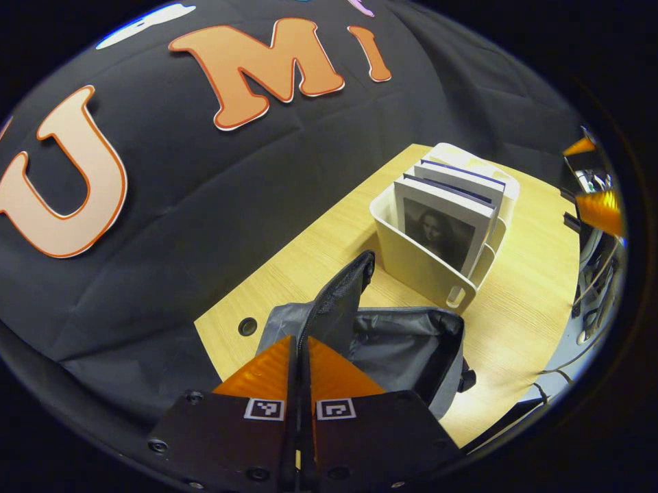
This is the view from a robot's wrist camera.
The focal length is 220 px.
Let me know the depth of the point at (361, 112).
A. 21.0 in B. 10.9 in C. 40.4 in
A. 21.0 in
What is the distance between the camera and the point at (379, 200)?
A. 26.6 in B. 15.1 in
B. 15.1 in
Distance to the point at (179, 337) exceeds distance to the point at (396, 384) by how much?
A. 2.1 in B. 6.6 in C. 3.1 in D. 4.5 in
B. 6.6 in
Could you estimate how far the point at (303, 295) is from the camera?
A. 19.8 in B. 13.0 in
A. 19.8 in
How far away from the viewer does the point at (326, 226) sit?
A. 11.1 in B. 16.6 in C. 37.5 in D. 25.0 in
D. 25.0 in
